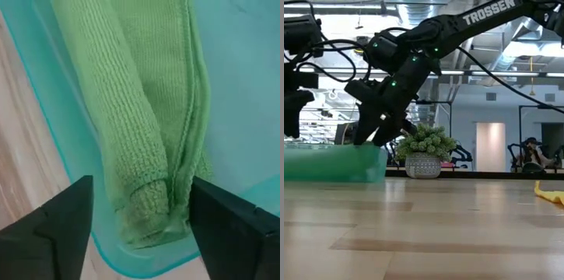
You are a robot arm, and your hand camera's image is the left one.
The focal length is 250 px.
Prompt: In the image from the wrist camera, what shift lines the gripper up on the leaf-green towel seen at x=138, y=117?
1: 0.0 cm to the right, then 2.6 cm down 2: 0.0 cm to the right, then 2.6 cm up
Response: 2

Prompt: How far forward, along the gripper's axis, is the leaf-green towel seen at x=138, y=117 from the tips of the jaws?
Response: 1.3 cm

